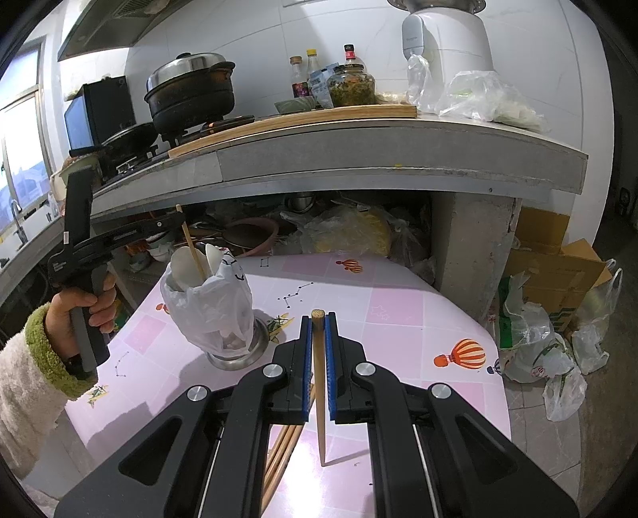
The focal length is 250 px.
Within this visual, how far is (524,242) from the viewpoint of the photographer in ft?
1.85

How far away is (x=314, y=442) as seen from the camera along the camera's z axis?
0.25m

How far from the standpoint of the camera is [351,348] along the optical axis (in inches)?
3.71

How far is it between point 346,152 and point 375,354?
29.4cm

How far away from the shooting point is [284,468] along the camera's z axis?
0.22 m

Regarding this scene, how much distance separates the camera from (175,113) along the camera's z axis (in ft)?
1.63

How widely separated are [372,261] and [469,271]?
208mm

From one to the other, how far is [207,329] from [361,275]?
31.9 centimetres

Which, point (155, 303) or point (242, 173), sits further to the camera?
point (155, 303)

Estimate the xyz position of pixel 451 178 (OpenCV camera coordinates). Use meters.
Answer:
(0.203, -0.127, 0.313)

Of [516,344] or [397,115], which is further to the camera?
[516,344]

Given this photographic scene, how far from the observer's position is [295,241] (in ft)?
2.28

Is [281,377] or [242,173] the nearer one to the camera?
[281,377]

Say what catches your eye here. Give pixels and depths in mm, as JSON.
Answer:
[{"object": "concrete counter", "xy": [359, 159], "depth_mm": 306}, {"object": "pink patterned table", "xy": [399, 303], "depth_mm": 419}]

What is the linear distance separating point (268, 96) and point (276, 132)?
2.088 ft

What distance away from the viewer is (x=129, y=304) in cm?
108.6

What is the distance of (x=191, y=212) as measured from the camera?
1.11m

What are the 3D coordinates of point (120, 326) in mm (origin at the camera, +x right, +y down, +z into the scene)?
(-1059, 342, 981)
